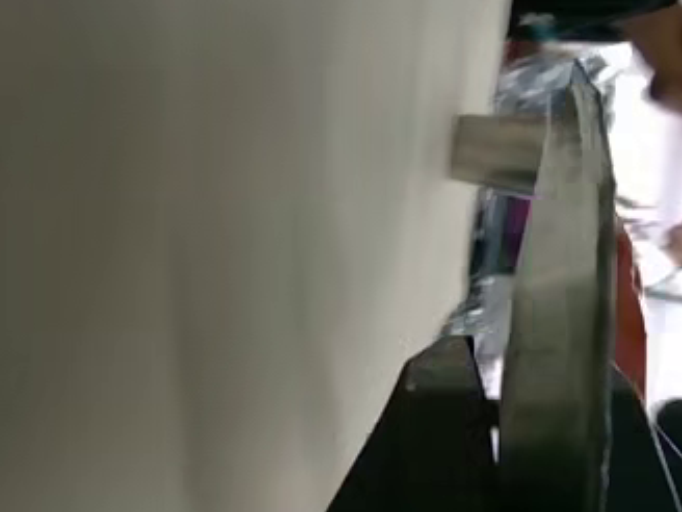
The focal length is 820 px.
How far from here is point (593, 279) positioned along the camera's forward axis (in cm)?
6.5

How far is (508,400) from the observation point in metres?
0.067

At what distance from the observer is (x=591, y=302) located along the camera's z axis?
0.064 metres

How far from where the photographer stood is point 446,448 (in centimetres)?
6.8

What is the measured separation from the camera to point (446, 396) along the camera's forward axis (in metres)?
0.075
